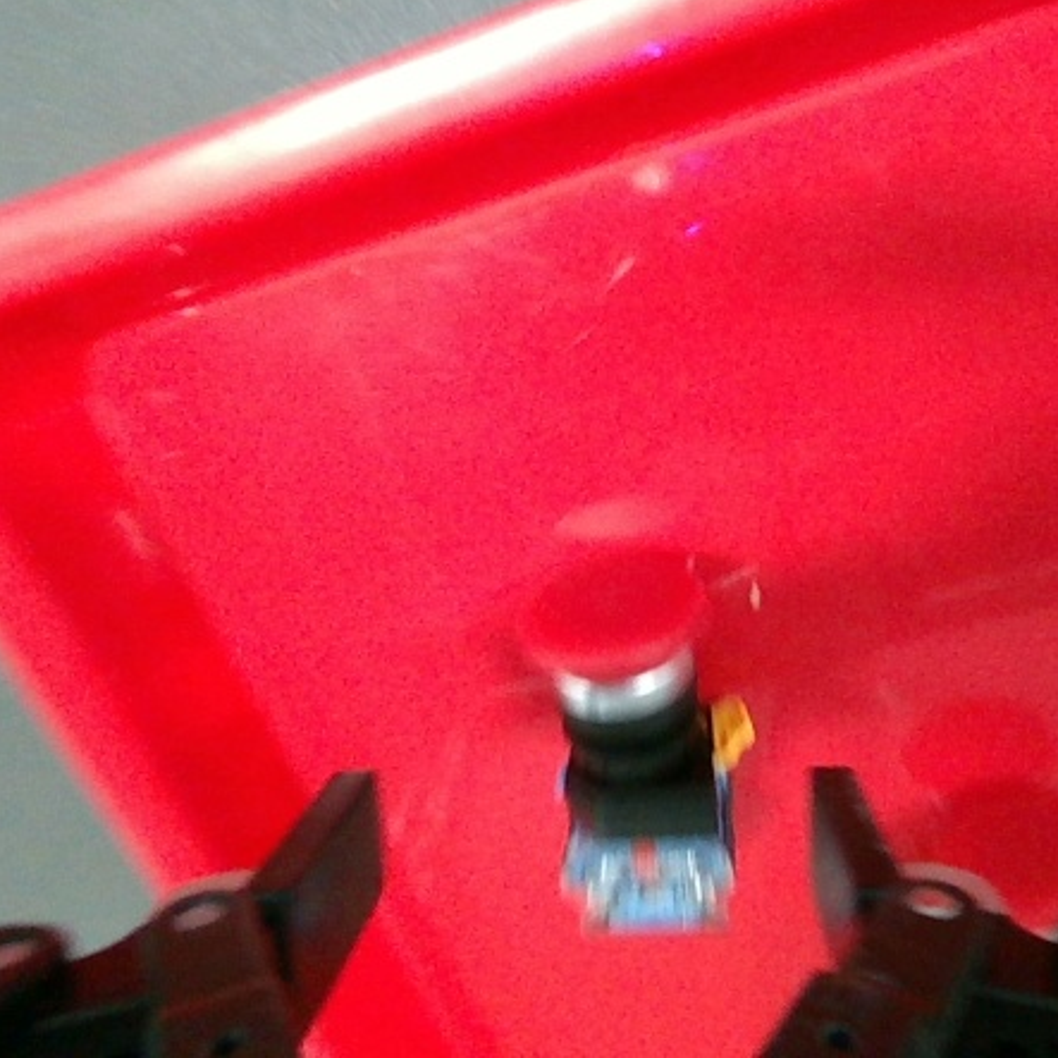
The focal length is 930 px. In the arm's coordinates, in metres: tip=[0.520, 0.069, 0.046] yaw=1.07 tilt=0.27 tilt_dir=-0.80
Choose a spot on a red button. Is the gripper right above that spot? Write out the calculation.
Red button: at (636, 727)
Going straight down, the gripper lands at: (613, 758)
Gap right in the picture ≈ 0.005 m
Gap up in the picture ≈ 0.008 m
Picture right, in the arm's axes = (cos(yaw), sin(yaw)) = (cos(1.07), sin(1.07)) = (0.480, 0.877)
Picture up, in the arm's axes = (-sin(yaw), cos(yaw)) = (-0.877, 0.480)
Move = gap right × picture right + gap up × picture up = 0.005 × (0.480, 0.877) + 0.008 × (-0.877, 0.480) = (-0.005, 0.008) m
Goal = tip + move = (0.520, 0.069) + (-0.005, 0.008) = (0.515, 0.077) m
Distance to move = √((-0.005)² + 0.008²) = 0.009 m
Lined up (within 0.02 m)? 0.009 < 0.02, so yes
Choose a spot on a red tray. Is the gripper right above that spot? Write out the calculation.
Red tray: at (242, 199)
Going straight down, the gripper lands at: (613, 758)
Gap right in the picture ≈ -0.059 m
Gap up in the picture ≈ 0.110 m
Picture right, in the arm's axes = (cos(yaw), sin(yaw)) = (cos(1.07), sin(1.07)) = (0.480, 0.877)
Picture up, in the arm's axes = (-sin(yaw), cos(yaw)) = (-0.877, 0.480)
Move = gap right × picture right + gap up × picture up = -0.059 × (0.480, 0.877) + 0.110 × (-0.877, 0.480) = (-0.125, 0.001) m
Goal = tip + move = (0.520, 0.069) + (-0.125, 0.001) = (0.395, 0.070) m
Distance to move = √((-0.125)² + 0.001²) = 0.125 m
Lined up (within 0.02 m)? 0.125 ≥ 0.02, so no
